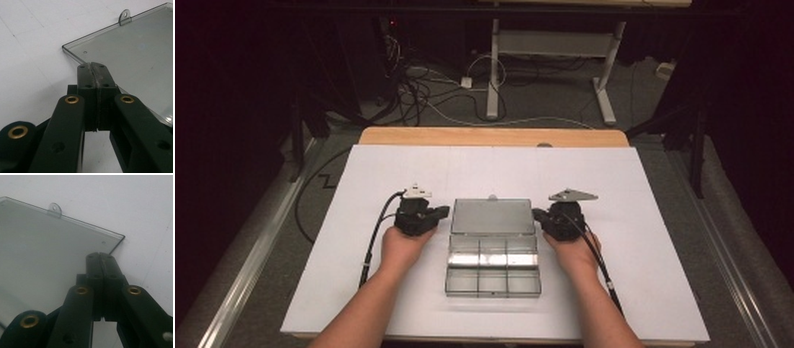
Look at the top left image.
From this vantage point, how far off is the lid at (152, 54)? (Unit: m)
About 0.175 m
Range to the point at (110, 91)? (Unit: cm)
About 8.6 cm
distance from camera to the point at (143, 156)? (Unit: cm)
About 5.2 cm
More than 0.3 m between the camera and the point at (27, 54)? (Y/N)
N
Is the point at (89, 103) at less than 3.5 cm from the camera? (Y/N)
N
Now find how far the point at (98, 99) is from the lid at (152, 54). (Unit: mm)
About 119 mm
